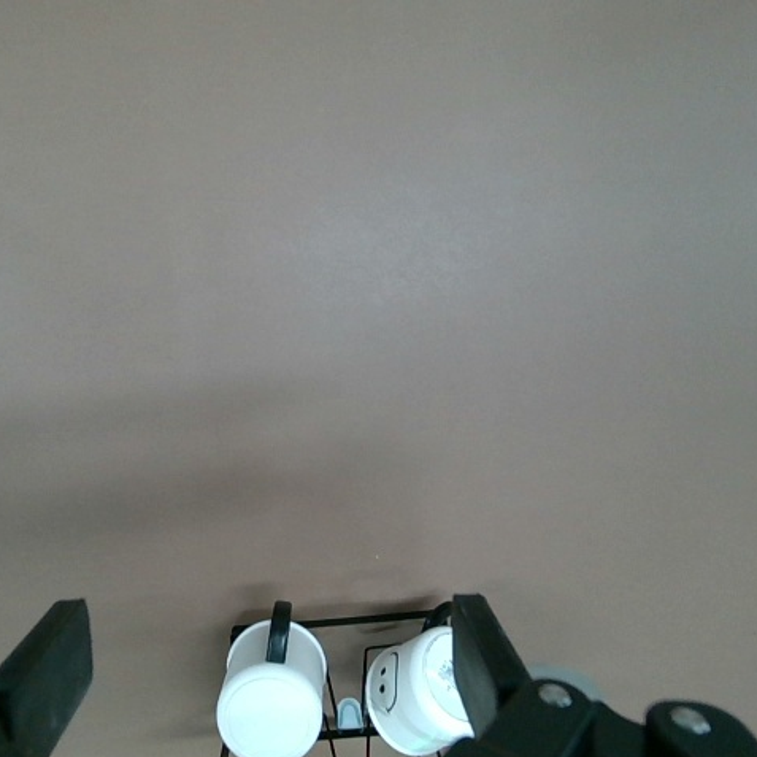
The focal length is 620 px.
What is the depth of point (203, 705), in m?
0.657
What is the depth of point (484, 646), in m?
0.122
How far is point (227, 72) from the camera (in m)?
0.577
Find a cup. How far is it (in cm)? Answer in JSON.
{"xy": [272, 691], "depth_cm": 50.2}
